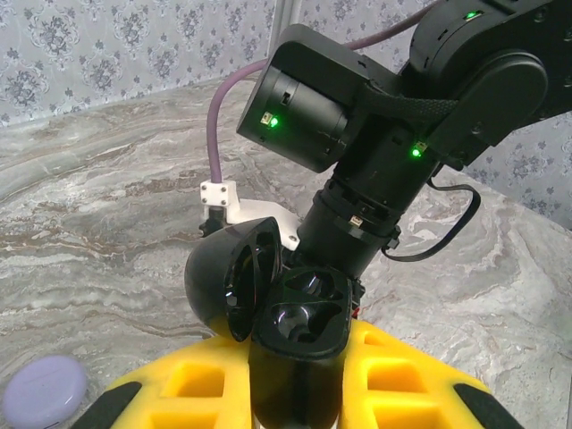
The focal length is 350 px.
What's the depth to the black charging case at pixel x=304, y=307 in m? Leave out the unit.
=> 0.079
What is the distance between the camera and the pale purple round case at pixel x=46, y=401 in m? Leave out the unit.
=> 0.235
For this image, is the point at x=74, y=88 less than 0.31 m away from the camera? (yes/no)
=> no
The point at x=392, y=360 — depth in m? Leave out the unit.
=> 0.070
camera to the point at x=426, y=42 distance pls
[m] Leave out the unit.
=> 0.189
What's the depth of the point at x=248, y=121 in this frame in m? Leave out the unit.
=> 0.195
